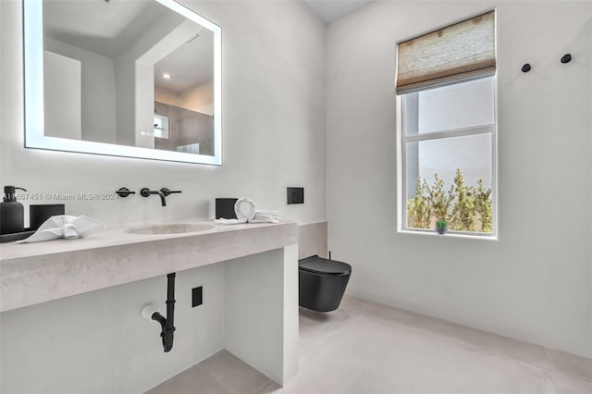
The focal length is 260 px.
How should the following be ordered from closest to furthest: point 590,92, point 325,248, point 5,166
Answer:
point 5,166
point 590,92
point 325,248

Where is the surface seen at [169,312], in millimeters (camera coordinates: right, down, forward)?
(-575, 524, 1200)

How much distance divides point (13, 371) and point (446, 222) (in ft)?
8.53

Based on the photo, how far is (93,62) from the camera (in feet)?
4.10

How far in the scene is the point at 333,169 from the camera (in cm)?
266

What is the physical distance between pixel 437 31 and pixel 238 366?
280cm

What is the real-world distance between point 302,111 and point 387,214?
1.20 metres

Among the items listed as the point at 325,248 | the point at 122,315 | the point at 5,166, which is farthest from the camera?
the point at 325,248

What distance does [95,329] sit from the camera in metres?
1.21

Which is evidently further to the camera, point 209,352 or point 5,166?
point 209,352

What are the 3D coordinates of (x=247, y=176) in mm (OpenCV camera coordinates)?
(-350, -150, 1899)

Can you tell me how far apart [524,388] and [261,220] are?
1621 mm

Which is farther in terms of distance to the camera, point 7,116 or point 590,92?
point 590,92

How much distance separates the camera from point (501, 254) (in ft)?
6.08

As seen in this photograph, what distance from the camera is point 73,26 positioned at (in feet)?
3.88

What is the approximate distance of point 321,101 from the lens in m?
2.65

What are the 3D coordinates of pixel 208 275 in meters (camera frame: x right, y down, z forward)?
(-0.55, 0.49, 1.66)

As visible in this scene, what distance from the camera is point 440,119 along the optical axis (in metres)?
2.19

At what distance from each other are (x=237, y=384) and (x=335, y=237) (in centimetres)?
155

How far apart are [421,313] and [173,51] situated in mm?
2601

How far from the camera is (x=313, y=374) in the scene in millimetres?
1469

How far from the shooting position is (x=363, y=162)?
8.06 feet

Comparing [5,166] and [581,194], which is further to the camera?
[581,194]
